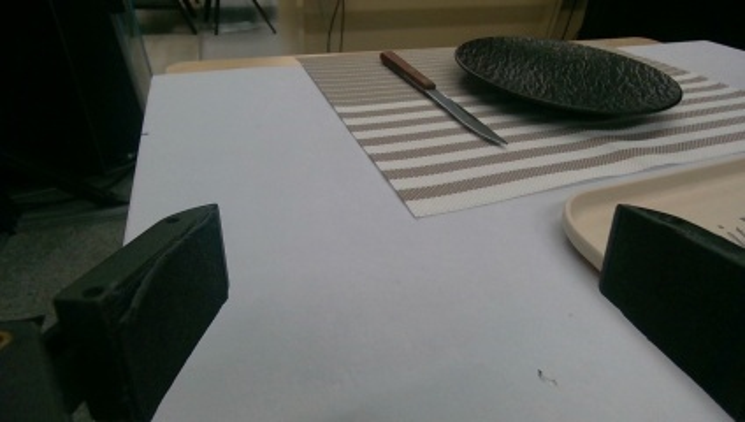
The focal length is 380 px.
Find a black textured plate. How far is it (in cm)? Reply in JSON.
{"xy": [573, 76], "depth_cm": 39.8}
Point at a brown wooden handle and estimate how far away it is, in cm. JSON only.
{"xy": [392, 60], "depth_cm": 39.8}
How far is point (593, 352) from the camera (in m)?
0.15
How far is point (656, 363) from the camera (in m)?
0.15
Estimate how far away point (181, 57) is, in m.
2.44
